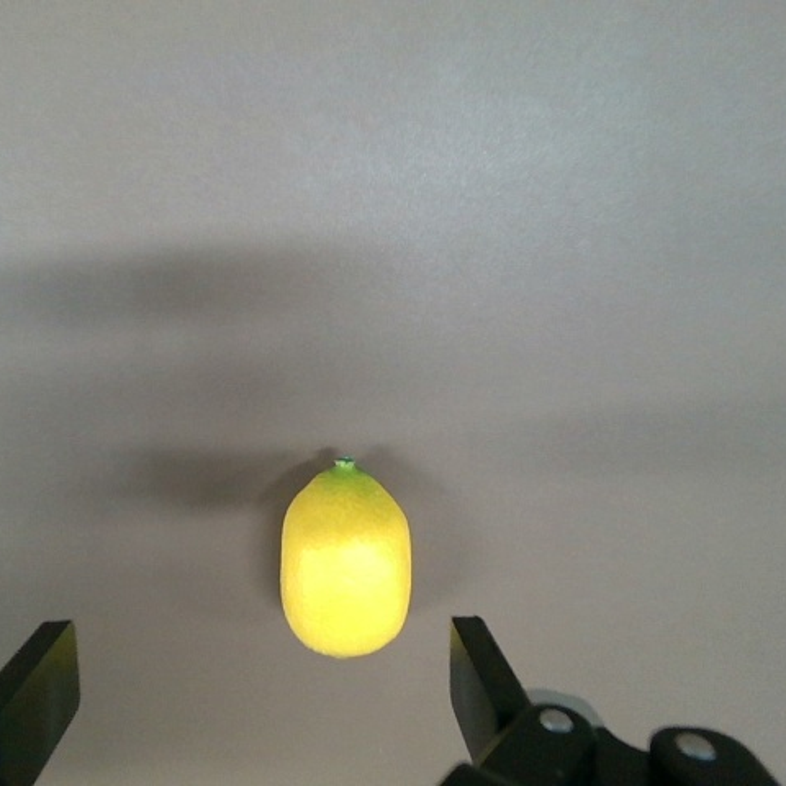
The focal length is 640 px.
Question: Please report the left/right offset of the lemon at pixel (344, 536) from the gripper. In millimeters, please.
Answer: 27 to the right

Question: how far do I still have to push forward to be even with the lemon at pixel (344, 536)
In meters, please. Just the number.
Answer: 0.093

